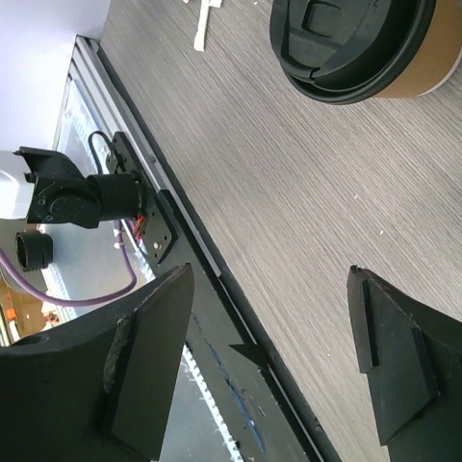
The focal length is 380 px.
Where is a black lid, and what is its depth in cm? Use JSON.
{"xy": [339, 48], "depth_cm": 17.3}
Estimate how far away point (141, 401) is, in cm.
9.6
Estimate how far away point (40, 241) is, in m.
0.820
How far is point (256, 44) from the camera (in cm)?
34.8
